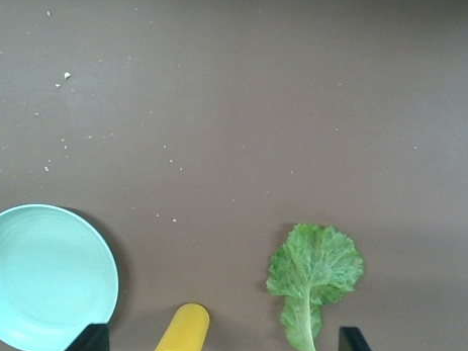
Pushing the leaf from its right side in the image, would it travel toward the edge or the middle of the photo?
the middle
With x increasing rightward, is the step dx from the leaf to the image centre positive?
no
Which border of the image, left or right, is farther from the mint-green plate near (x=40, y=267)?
right
